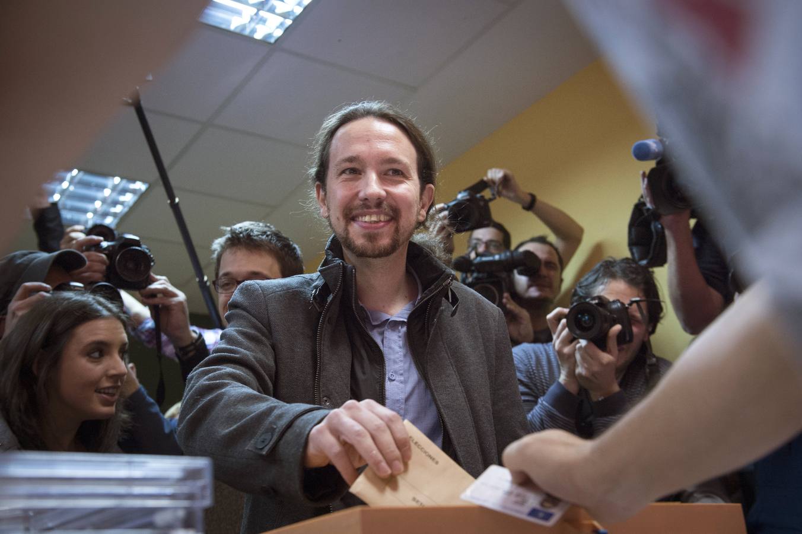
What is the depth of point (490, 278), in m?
2.484
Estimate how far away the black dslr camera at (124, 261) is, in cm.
214.6
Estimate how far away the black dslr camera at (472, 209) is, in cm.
234.8
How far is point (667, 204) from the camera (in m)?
1.912
